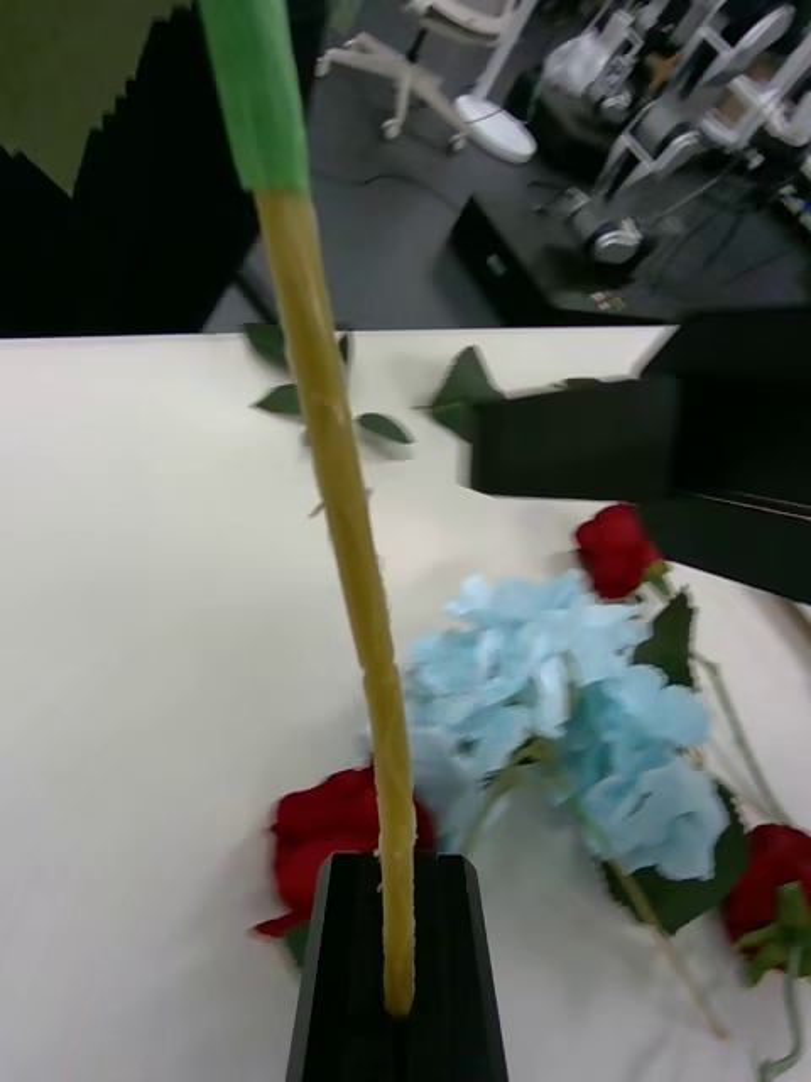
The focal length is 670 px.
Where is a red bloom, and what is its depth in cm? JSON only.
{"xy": [772, 857], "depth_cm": 39.9}
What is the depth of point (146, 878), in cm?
29.0
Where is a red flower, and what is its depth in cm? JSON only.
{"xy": [615, 550], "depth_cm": 50.8}
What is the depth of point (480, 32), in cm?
265.3
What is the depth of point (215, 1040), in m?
0.270
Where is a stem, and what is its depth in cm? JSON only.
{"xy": [734, 719], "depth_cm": 53.0}
